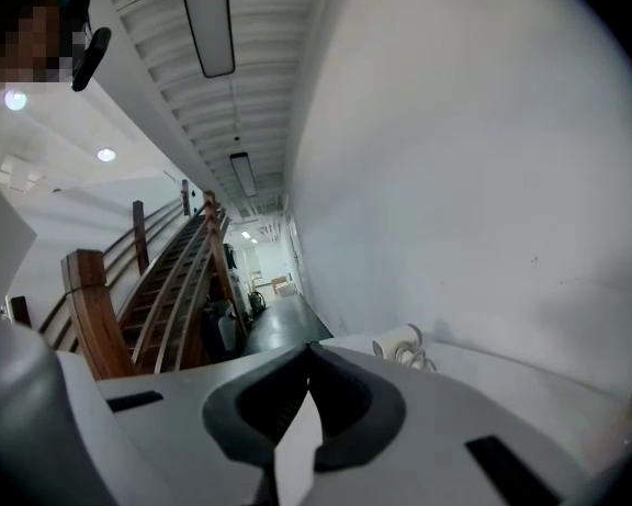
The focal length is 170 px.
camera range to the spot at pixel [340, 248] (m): 1.07
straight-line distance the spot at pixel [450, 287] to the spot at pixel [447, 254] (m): 0.09
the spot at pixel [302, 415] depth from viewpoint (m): 0.25
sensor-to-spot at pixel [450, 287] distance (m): 0.37
